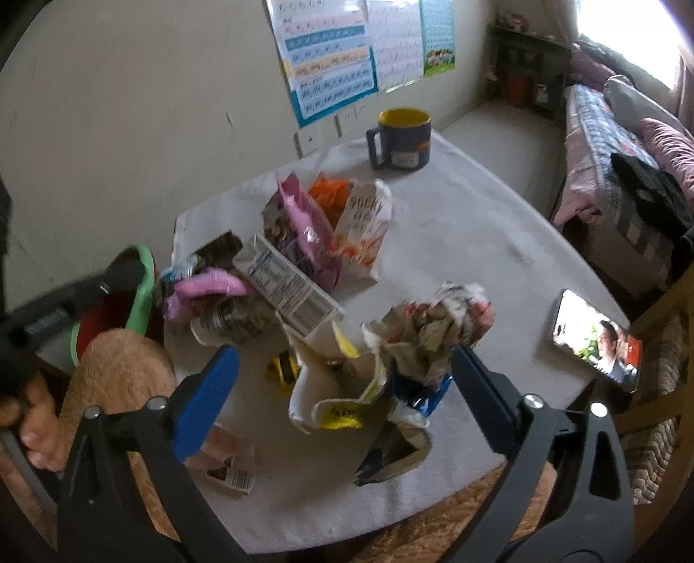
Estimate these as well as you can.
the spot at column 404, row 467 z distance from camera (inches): 5.1
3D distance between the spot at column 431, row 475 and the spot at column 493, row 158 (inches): 55.8
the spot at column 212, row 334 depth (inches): 9.0
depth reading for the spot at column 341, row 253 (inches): 10.2
